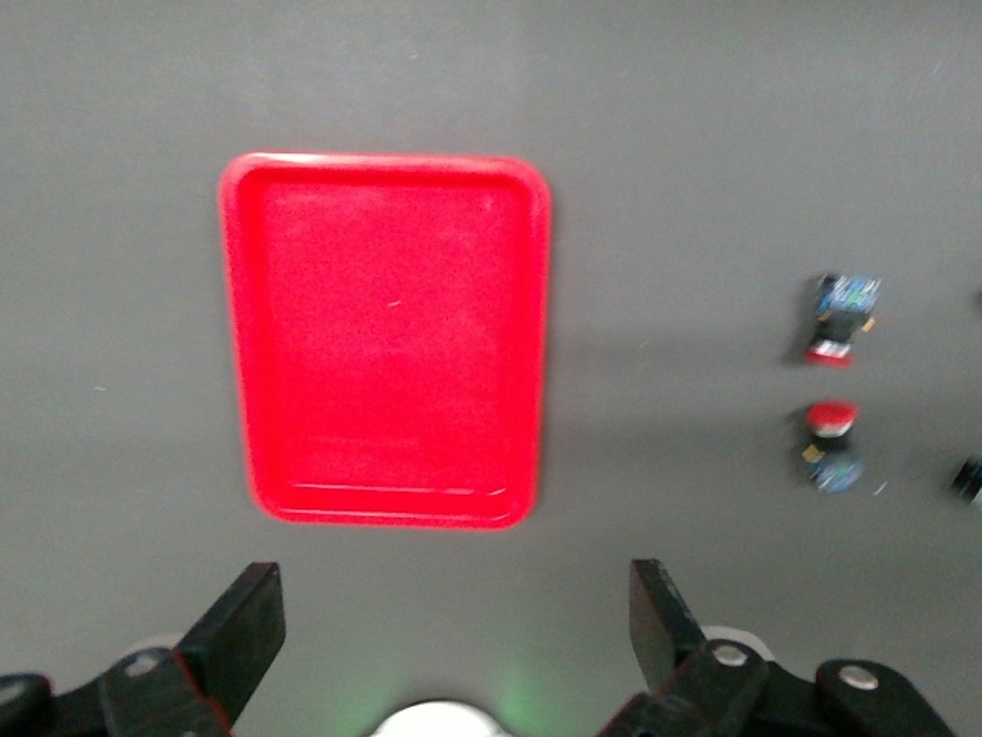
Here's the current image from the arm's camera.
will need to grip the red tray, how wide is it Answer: 0.269 metres.
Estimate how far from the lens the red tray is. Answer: 0.518 metres.
